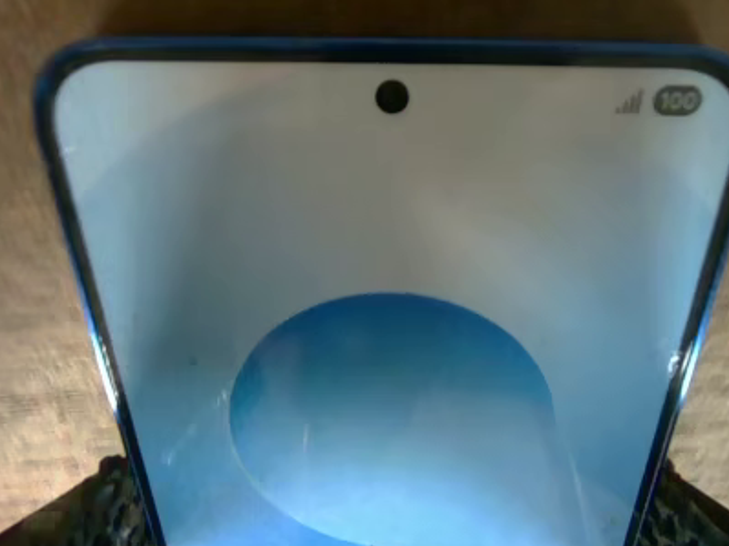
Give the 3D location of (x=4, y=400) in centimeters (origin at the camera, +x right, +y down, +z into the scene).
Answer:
(-5.7, 2.0, 9.7)

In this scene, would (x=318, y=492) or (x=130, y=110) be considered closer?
(x=130, y=110)

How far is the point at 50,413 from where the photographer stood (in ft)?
0.319

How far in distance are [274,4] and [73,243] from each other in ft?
0.117

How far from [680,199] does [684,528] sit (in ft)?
0.155

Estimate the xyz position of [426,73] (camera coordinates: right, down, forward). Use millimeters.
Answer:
(6, -20, 59)

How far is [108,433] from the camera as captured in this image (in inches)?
3.88

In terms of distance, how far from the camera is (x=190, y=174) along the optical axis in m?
0.066

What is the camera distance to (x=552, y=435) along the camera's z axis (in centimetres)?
7.9

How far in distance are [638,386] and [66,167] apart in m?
0.073

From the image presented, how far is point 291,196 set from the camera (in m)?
0.066

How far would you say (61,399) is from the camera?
0.096 m

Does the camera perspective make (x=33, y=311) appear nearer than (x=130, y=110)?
No

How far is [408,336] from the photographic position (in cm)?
7.3

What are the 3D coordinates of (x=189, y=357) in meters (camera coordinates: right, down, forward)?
(-0.022, 0.011, 0.077)

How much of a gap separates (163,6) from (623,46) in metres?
0.050

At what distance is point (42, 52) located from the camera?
0.236ft

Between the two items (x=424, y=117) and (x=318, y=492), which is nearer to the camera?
(x=424, y=117)

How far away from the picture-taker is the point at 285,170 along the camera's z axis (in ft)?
0.212

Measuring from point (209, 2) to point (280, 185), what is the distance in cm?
2.2
